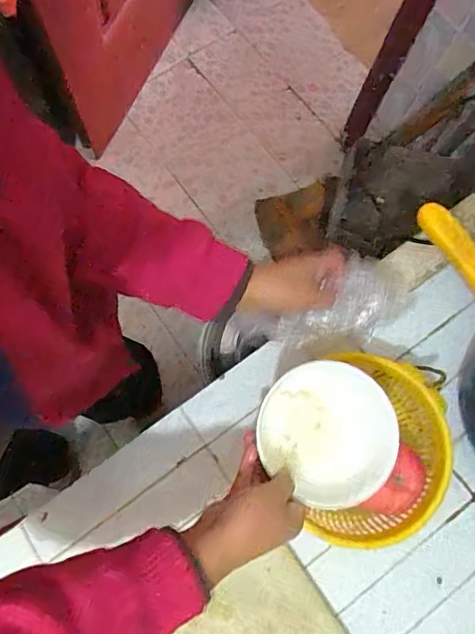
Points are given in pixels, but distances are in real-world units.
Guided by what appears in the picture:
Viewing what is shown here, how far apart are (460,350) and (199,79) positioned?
4.302 feet

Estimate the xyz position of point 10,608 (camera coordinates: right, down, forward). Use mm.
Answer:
(-154, 195, 332)

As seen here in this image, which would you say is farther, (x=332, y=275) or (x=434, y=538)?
(x=434, y=538)

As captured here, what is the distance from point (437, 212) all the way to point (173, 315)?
2.804ft

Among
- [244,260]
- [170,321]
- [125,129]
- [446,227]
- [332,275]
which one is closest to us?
[244,260]

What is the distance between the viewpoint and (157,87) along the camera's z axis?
1.557m

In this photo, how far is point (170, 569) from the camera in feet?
1.247

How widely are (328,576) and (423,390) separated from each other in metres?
0.248

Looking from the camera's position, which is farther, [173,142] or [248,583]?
[173,142]

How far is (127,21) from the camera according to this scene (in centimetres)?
118.0

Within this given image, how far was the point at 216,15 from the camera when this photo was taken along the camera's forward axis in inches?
63.60

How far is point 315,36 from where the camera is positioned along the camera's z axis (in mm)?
1671

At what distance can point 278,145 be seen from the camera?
1.597 metres

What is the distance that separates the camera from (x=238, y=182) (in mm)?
1574

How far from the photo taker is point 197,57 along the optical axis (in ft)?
5.251

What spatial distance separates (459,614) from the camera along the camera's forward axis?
2.020 ft

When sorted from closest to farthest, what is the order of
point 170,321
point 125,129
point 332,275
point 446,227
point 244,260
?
point 244,260 → point 332,275 → point 446,227 → point 170,321 → point 125,129

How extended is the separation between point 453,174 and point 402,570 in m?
0.771

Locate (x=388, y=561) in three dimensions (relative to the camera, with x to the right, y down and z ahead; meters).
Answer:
(0.180, 0.294, 0.626)

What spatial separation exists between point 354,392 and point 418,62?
98.7 centimetres

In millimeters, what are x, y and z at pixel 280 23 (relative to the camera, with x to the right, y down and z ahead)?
(145, -1003, 1636)

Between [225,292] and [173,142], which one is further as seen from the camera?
[173,142]

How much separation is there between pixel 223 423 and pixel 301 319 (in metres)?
0.187
